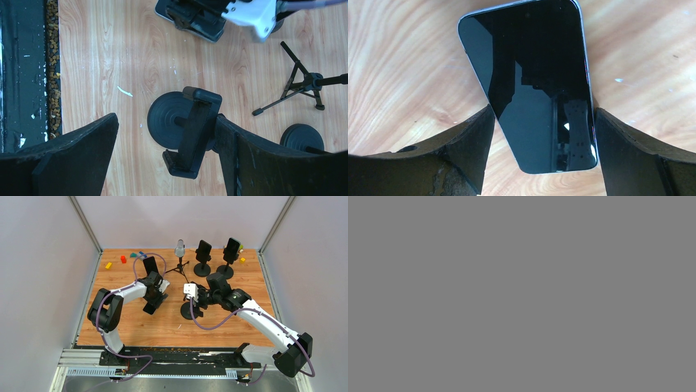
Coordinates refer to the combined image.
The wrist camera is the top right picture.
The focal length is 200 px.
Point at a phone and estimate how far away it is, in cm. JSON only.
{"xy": [533, 66], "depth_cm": 12.4}
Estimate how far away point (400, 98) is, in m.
0.158
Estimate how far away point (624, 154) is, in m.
0.093
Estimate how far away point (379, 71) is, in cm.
14.7
